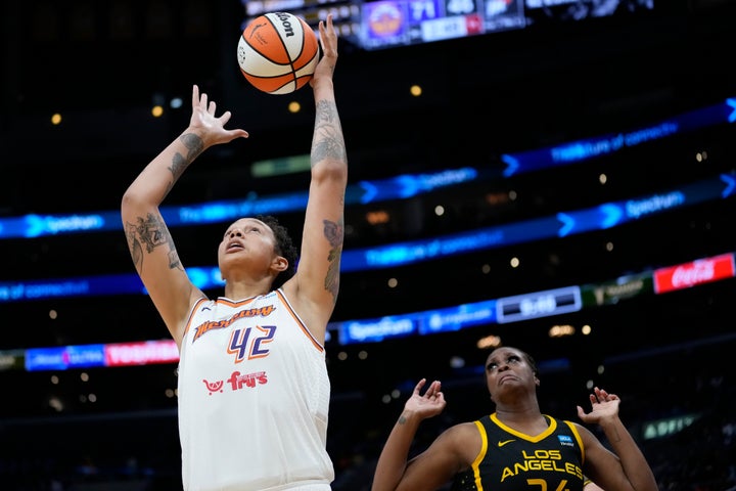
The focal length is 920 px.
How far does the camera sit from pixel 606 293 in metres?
22.9

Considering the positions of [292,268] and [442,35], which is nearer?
[292,268]

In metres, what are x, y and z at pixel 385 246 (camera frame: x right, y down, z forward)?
(0.49, 0.01, 24.95)

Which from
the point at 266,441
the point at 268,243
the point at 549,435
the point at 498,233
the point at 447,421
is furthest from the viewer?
the point at 498,233

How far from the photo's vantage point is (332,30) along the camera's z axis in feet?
13.1

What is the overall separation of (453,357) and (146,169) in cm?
2302

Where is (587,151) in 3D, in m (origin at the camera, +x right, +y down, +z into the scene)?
(5.53, -2.36, 23.09)

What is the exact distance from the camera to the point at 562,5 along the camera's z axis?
21484 millimetres

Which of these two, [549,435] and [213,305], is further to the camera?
[549,435]

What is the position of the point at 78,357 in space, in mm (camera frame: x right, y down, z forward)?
(-7891, 3048, 24922)

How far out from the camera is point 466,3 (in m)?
21.9

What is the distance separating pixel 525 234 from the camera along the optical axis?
23.6 m

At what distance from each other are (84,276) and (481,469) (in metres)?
22.5

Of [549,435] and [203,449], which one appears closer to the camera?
[203,449]

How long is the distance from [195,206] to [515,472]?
21.9 metres

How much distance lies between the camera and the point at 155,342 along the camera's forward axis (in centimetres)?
2500

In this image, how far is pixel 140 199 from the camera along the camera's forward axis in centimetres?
368

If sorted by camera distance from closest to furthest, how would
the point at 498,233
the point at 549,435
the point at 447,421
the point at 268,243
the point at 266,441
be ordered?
the point at 266,441, the point at 268,243, the point at 549,435, the point at 447,421, the point at 498,233

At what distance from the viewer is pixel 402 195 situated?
2456cm

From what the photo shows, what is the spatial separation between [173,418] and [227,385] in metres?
22.7

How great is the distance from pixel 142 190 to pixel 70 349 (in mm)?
22735

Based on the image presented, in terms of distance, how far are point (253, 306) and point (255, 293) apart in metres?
0.19

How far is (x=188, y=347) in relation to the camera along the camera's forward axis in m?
3.39
